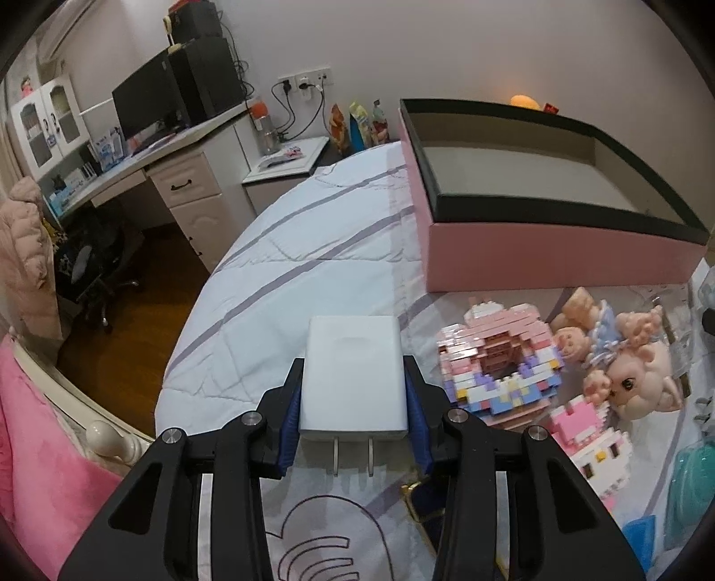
Say the depth of the point at <477, 385>. Measure in mm.
Answer: 90 millimetres
Measure the straight-line distance from the point at <396, 192> to the point at <414, 314>. Measure in mm.
Answer: 124 millimetres
How much depth separates the point at <564, 215> from the point at <396, 192> (mm)?
Answer: 118 millimetres
Compared with the point at <414, 314>, is the point at <532, 390> closer to the camera? Write 1 for yes and 0 for no.
Answer: 1
From where this photo was taken, how far away is the point at <376, 504> (mm)?
Answer: 83 millimetres
what is distance of the point at <325, 430> to the camera
Measure in mm.
Answer: 86 millimetres
how far away is the point at <477, 385> from the point at <376, 504>
Measure in mm.
Answer: 60 millimetres
